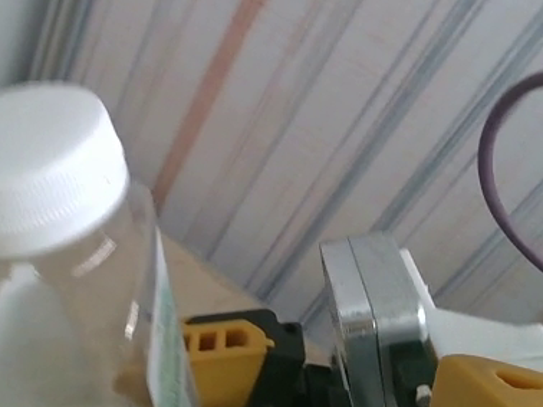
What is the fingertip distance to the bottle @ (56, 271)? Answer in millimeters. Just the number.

40

